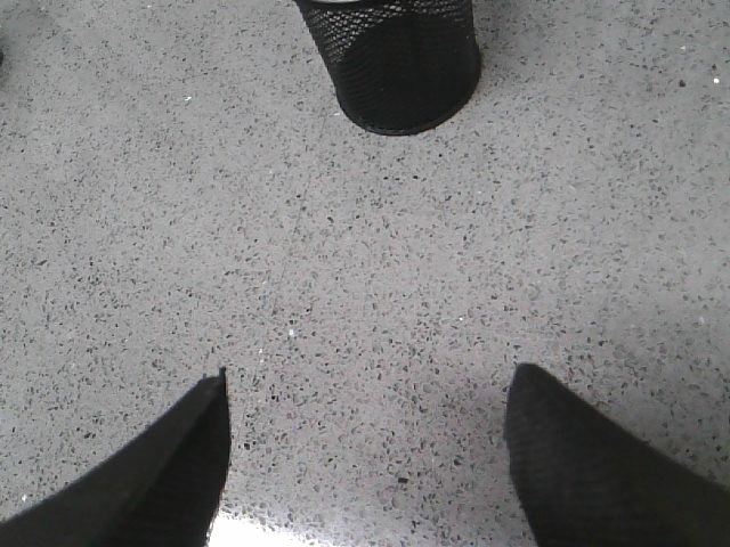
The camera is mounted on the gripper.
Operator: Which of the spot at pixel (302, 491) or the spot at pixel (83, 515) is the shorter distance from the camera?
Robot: the spot at pixel (83, 515)
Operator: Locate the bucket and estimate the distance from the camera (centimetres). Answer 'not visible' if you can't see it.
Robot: (394, 63), 26.0 cm
